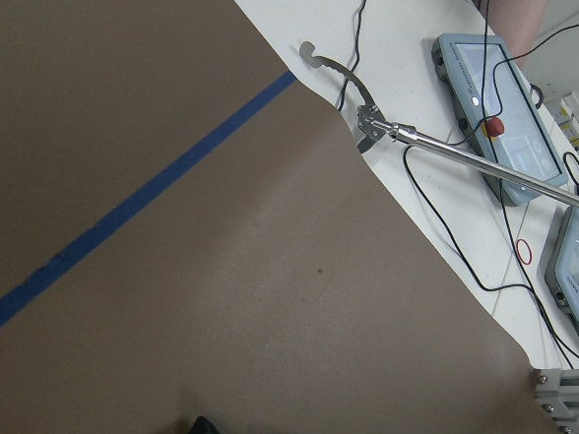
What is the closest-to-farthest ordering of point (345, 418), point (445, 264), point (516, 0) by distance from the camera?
point (345, 418)
point (445, 264)
point (516, 0)

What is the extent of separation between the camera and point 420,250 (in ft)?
1.335

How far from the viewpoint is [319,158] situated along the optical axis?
14.48 inches

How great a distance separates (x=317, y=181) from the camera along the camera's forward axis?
0.360 meters

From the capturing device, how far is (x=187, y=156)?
0.300 m

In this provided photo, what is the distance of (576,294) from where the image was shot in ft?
2.357

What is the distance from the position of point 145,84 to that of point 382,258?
8.75 inches

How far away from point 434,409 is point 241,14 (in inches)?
13.76

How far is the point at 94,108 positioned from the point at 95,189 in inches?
2.03

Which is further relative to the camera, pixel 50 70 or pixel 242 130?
pixel 242 130

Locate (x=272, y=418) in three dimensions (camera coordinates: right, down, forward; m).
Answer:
(-0.010, 0.123, 0.277)

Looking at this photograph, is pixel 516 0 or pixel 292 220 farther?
pixel 516 0

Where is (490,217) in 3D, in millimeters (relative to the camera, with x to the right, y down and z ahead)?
(305, 0, 695)

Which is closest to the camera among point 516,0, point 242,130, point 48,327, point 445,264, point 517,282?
point 48,327

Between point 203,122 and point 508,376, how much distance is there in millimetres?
353

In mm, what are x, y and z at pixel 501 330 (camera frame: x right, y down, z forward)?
(203, 108, 437)

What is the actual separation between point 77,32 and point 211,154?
4.28 inches

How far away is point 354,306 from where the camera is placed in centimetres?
34.3

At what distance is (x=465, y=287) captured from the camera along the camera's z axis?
426 millimetres

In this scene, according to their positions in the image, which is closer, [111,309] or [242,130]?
[111,309]

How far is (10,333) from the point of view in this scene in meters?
0.214

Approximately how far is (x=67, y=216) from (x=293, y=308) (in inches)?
5.99

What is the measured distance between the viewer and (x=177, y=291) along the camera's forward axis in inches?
10.54
